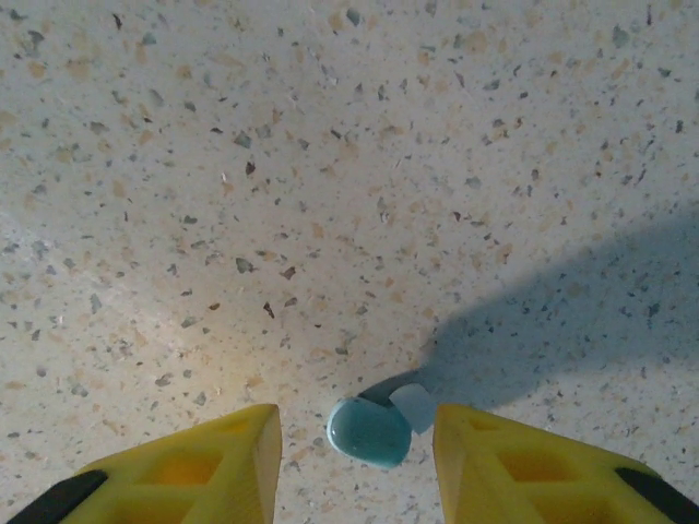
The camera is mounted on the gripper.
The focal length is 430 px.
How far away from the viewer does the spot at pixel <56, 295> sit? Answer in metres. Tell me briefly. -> Approximately 0.089 m.
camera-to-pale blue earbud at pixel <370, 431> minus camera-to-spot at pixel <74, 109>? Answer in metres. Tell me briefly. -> by 0.024 m
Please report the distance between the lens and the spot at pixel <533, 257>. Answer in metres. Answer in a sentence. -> The depth is 0.105 m.
